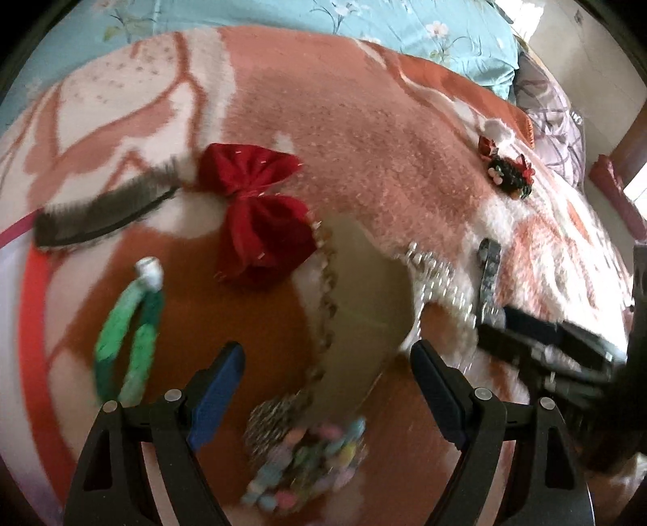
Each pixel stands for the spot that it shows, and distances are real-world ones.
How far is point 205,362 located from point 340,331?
0.241 ft

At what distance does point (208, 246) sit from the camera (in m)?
0.145

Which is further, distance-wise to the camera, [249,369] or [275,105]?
[275,105]

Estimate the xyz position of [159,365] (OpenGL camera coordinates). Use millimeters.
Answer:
(-88, -47, -107)

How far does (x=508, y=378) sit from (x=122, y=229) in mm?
277

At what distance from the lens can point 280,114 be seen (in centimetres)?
19.9

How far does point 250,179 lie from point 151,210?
0.073m

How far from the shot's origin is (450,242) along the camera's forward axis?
6.63 inches

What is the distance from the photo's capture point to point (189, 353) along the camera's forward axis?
0.116m

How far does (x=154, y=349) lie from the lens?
4.14 inches

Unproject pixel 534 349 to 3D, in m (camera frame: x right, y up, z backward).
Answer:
(0.121, -0.043, -0.106)

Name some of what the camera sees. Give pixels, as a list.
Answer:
- black comb (100, 211)
- pastel bead bracelet (306, 461)

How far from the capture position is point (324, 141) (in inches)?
7.62

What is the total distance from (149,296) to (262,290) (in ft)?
0.213

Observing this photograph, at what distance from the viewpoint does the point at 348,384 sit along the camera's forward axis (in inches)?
4.06

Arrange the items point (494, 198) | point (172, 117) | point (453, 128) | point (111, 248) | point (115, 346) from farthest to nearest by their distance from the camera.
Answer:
point (453, 128) → point (494, 198) → point (172, 117) → point (111, 248) → point (115, 346)

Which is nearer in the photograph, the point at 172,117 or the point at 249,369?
the point at 249,369

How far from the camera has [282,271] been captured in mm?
137
